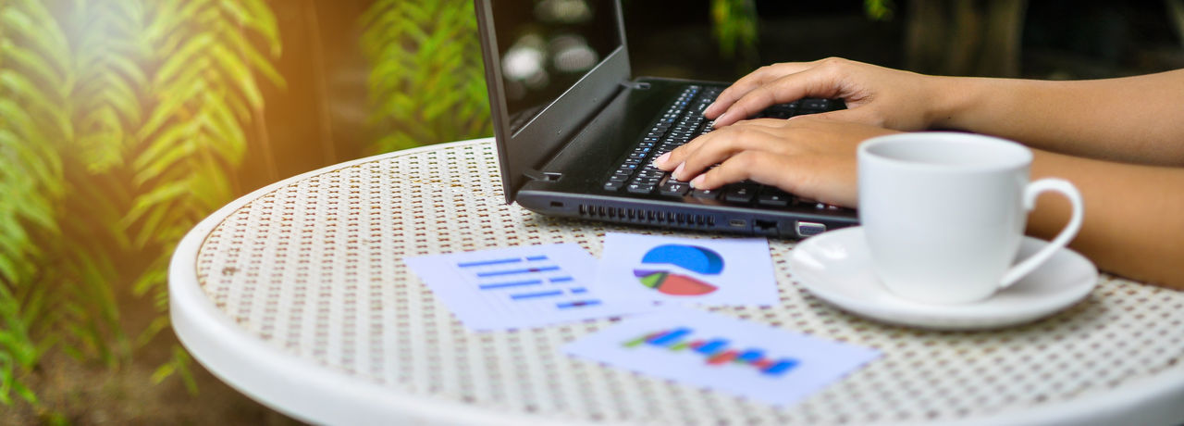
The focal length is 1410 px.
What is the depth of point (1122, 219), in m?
0.74
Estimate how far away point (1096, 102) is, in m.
0.94
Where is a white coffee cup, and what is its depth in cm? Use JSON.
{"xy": [951, 213], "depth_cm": 63.9}
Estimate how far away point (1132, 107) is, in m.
0.93
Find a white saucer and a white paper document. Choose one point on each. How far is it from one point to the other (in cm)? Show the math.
White saucer: pixel (873, 300), depth ≈ 68.3 cm
White paper document: pixel (725, 354), depth ≈ 66.1 cm
Gap in the image plane ≈ 7.7 cm
Depth gap = 68.3 - 66.1 = 2.2 cm
Straight-line distance = sqrt(gap in the image plane^2 + depth gap^2) = sqrt(7.7^2 + 2.2^2) = 8.0 cm
